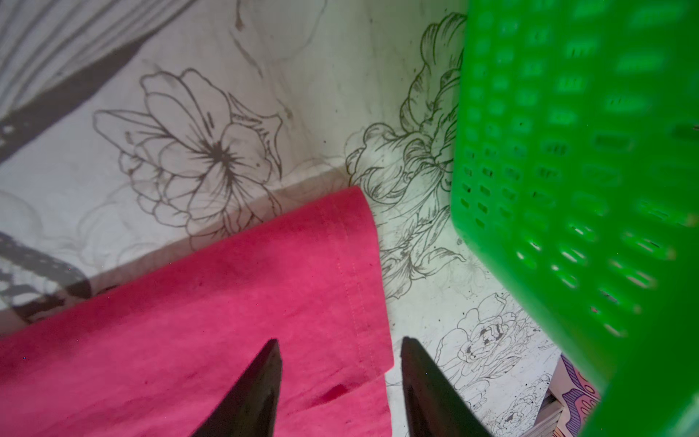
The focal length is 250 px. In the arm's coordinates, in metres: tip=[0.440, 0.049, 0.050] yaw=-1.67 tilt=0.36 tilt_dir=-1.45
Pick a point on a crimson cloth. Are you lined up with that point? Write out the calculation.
Crimson cloth: pixel (132, 365)
Going straight down, the gripper lands at: (323, 299)
Offset right in the picture ≈ -0.081 m
Offset up in the picture ≈ -0.007 m
Picture right, in the arm's axes = (cos(yaw), sin(yaw)) = (cos(-1.67), sin(-1.67)) = (-0.099, -0.995)
Picture up, in the arm's axes = (-sin(yaw), cos(yaw)) = (0.995, -0.099)
Move = offset right * picture right + offset up * picture up = -0.081 * (-0.099, -0.995) + (-0.007) * (0.995, -0.099) = (0.001, 0.081) m
Goal = tip + move = (0.440, 0.049) + (0.001, 0.081) = (0.441, 0.130) m
Distance to move = sqrt(0.001^2 + 0.081^2) = 0.081 m
Lined up (within 0.02 m)? 0.081 >= 0.02, so no
